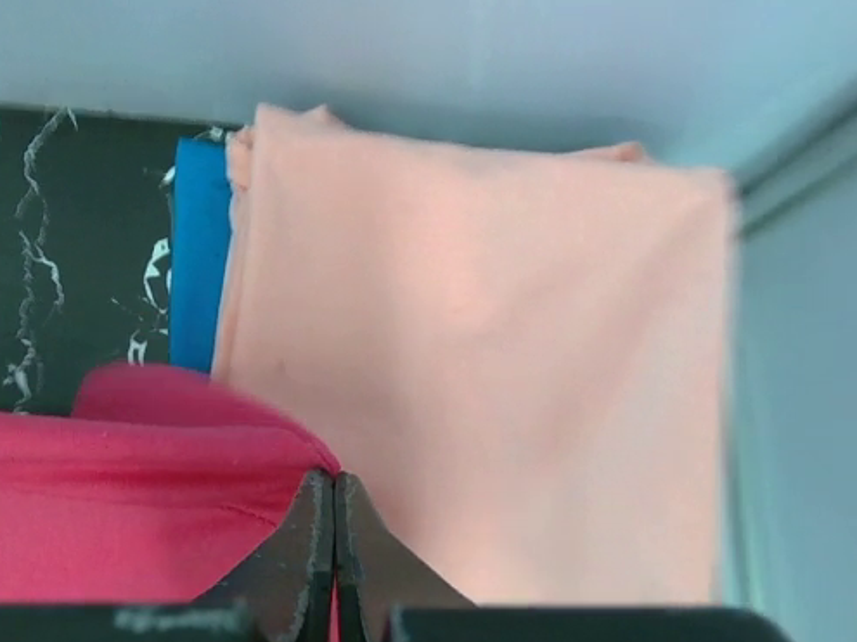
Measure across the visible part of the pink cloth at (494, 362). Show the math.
True span ≈ 21.9 cm
Edge pixels: (218, 343), (721, 379)
Apparent span = √((721 − 218)² + (379 − 343)²) = 504 px
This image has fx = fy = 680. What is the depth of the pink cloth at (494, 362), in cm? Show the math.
Depth = focal length × true span / apparent span = 680 × 21.9 / 504 = 29.5 cm
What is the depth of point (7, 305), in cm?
32.3
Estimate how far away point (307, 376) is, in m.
0.271
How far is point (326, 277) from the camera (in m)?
0.280
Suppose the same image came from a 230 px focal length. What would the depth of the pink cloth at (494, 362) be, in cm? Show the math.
Depth = focal length × true span / apparent span = 230 × 21.9 / 504 = 10.0 cm
